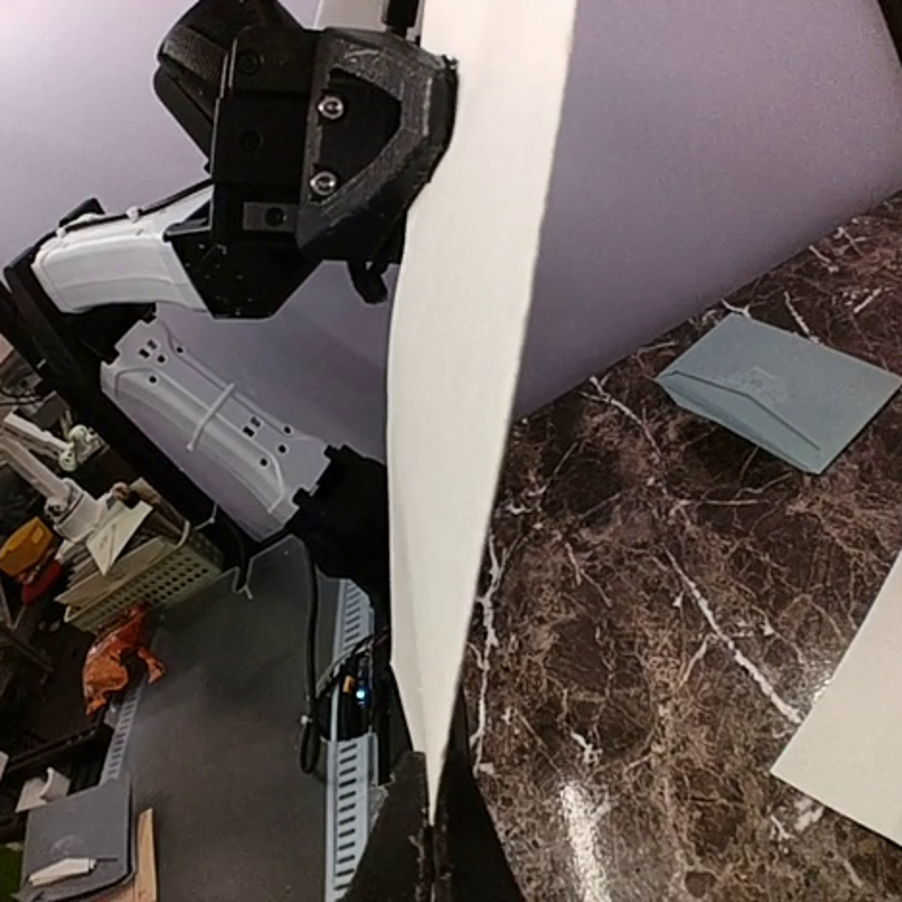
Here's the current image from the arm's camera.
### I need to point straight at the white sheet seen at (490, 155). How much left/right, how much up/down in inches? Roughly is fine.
The alignment correction needed for the white sheet seen at (490, 155) in the end effector's frame is 0in to the right and 3in up.

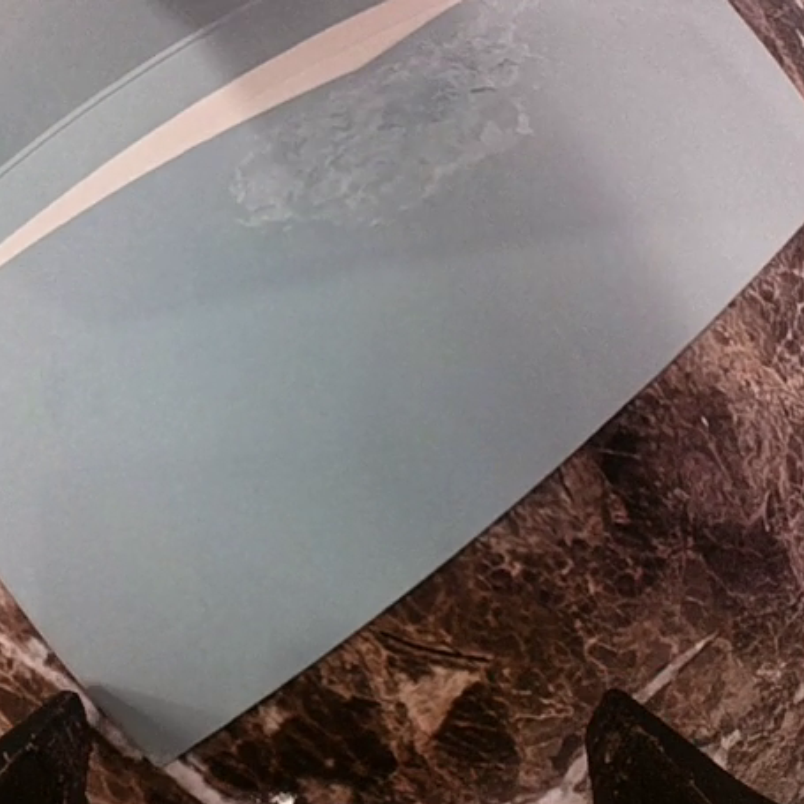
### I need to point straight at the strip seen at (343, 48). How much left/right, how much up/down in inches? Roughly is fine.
The alignment correction needed for the strip seen at (343, 48) in the end effector's frame is 0in to the right and 4in up.

